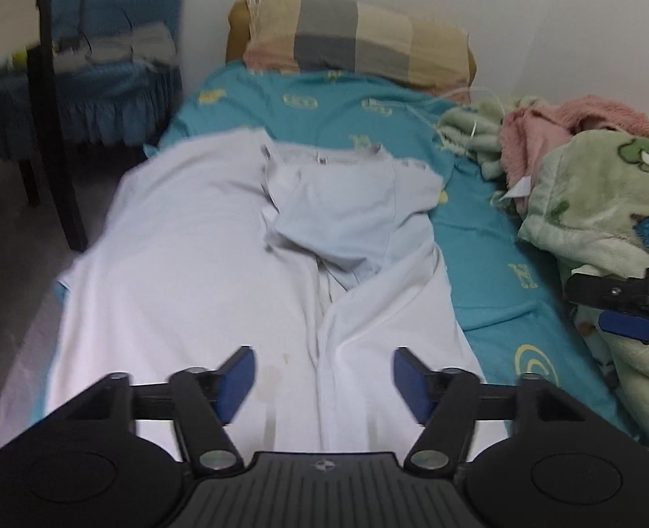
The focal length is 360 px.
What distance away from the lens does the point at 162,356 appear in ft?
0.822

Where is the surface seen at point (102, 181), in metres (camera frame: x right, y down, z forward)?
(-0.748, -0.278, 1.034)

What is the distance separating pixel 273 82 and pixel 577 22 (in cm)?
108.8

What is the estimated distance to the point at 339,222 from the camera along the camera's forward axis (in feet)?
1.250

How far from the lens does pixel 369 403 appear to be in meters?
0.260

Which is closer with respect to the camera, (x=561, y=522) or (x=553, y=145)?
(x=561, y=522)

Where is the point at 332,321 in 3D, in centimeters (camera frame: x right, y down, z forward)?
(0.7, 4.8, 30.1)

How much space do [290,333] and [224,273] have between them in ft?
0.281

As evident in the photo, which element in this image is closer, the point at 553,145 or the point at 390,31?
the point at 553,145

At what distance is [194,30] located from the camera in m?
1.026

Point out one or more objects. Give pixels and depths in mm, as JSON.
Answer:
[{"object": "pale lilac-white T-shirt", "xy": [204, 269], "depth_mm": 323}, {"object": "blue-covered chair", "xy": [113, 75], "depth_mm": 727}, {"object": "dark table leg", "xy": [55, 124], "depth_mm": 584}, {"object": "teal bed sheet", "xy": [492, 258], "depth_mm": 468}, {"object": "checked pillow", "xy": [356, 38], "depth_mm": 874}]

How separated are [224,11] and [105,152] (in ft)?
2.208

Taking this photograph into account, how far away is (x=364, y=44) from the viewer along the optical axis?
0.879m

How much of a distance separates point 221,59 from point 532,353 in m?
1.274

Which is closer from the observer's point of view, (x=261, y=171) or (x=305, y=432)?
(x=305, y=432)

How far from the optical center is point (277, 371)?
274mm

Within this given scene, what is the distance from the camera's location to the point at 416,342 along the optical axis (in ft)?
0.985

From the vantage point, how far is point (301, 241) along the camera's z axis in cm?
34.9
